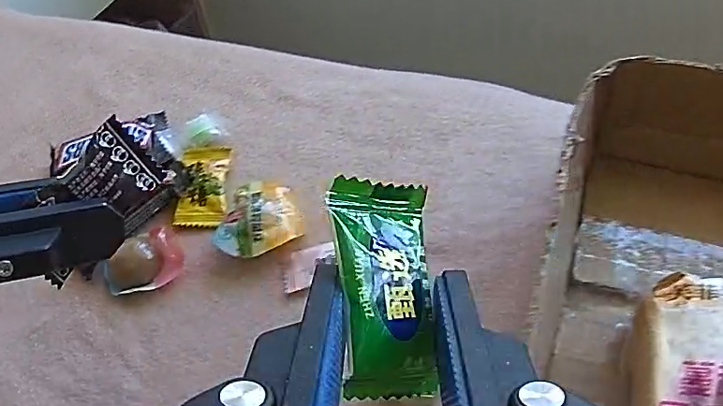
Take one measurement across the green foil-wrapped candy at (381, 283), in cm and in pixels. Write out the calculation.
Actual span ≈ 4.8 cm
Edge pixels: (375, 181), (388, 400)
Span in the image = sqrt((388 - 375)^2 + (400 - 181)^2) = 219 px
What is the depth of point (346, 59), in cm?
89.2
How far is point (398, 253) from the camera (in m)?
0.12
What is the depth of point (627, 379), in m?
0.19
